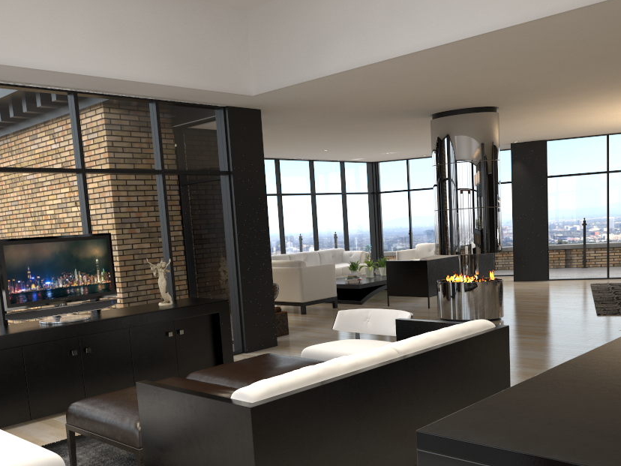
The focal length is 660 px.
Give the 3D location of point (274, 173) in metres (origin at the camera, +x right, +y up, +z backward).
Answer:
(-0.72, 1.16, -13.43)

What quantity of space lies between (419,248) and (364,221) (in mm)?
1838

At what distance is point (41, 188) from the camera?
19.6 ft

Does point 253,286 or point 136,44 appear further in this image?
point 253,286

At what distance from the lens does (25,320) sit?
19.0 feet

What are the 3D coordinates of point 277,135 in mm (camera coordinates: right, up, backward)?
(-481, 1425, -10044)

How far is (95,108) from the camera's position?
6.40 meters

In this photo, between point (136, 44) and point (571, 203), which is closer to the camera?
point (136, 44)

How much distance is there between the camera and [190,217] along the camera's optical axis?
711 cm

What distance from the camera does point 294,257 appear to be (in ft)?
43.4

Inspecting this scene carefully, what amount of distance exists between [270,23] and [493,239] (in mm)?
3927

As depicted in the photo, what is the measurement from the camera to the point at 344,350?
16.5ft

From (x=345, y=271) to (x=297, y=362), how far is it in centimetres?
897

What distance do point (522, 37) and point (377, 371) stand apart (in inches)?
134

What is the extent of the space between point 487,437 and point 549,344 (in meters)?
6.32

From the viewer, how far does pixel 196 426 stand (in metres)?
2.69

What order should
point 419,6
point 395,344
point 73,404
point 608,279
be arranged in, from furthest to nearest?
1. point 608,279
2. point 419,6
3. point 73,404
4. point 395,344

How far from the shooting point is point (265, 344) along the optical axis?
7.65 m

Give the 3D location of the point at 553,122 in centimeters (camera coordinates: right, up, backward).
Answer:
(379, 170, -1054)

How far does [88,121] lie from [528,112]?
5838 mm

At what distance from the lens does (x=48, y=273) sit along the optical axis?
5476 millimetres

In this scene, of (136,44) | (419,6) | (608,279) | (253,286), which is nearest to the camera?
(419,6)

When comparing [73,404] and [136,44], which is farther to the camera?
[136,44]
